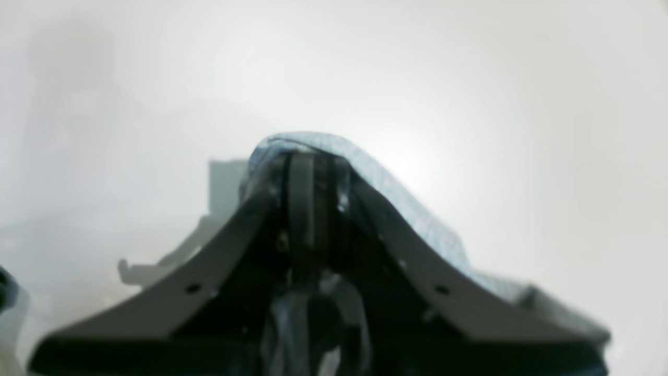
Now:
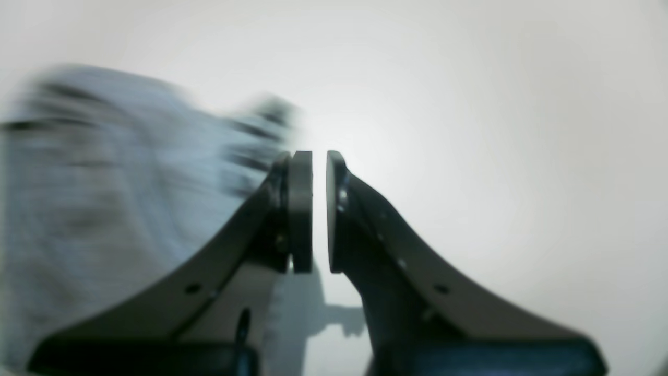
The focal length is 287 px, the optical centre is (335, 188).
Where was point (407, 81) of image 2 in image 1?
out of view
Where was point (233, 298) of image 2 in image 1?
on the gripper
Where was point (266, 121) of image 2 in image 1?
moved
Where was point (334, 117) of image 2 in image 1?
[583, 269]
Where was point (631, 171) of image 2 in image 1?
out of view
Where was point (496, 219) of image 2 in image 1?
out of view
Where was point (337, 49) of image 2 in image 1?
[618, 179]
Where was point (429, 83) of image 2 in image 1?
out of view
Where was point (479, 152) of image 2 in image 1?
out of view
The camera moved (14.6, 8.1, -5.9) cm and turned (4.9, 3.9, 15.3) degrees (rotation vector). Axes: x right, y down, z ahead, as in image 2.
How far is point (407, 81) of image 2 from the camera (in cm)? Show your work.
In image 1: out of view, so can't triangulate
Depth by eye ≈ 24.0 cm
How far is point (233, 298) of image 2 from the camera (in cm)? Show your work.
In image 1: it moves with the camera, so can't triangulate
Depth by eye ≈ 6.1 cm
